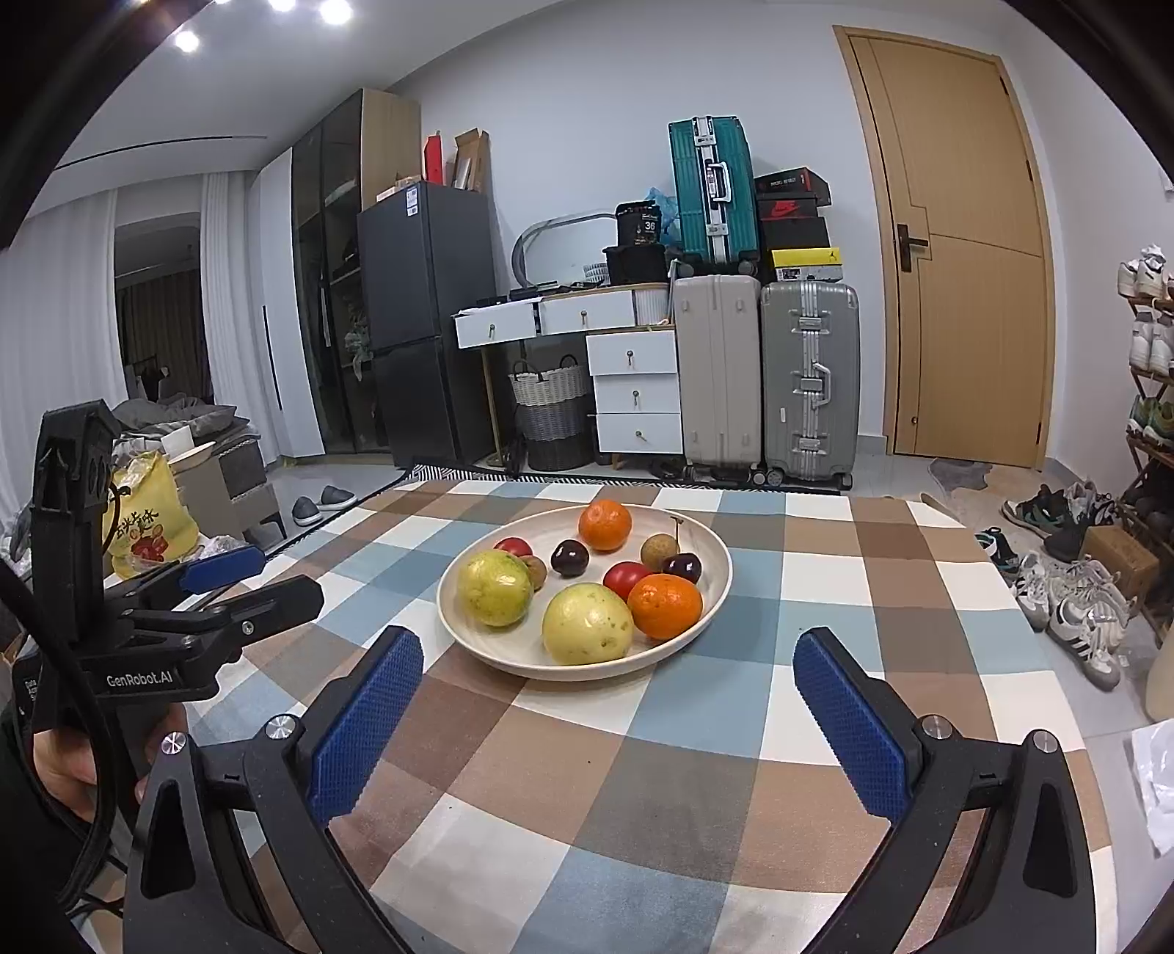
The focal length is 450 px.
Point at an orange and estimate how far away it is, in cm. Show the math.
Pixel: (666, 604)
Endpoints: (634, 619), (696, 588)
Size in the image = √((696 − 634)² + (619 − 588)²) = 69 px
Actual size ≈ 3.8 cm
Depth = focal length × actual size ÷ size in the image = 450 × 3.8 ÷ 69 = 24.8 cm
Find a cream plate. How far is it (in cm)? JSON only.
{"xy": [515, 647], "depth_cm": 26.3}
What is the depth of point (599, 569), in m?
0.338
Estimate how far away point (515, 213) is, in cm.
193.1
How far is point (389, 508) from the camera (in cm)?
51.0
